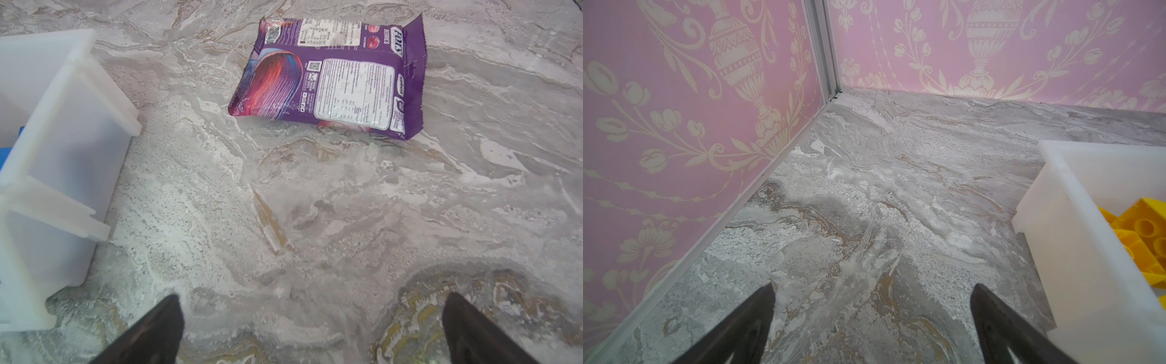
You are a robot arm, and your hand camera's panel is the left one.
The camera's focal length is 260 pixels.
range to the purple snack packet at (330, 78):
21.6 cm
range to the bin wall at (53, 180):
17.1 cm
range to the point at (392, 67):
21.6 cm
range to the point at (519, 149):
19.8 cm
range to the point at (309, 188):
20.9 cm
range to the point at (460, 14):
27.7 cm
